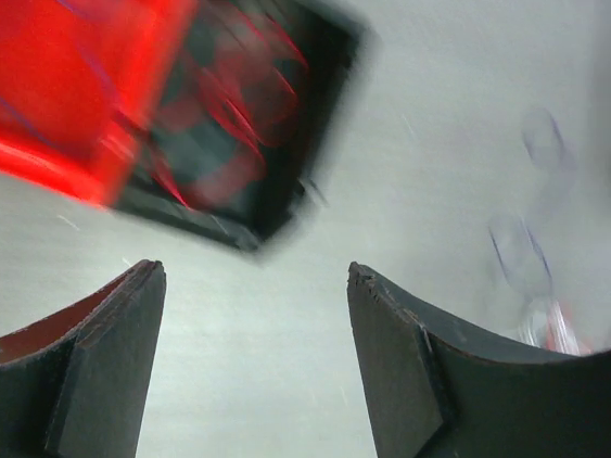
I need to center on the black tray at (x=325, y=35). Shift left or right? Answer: Right.
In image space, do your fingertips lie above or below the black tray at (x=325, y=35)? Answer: Below.
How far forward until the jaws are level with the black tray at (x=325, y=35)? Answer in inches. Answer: 8.1 in.
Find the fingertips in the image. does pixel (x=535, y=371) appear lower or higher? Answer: Lower.
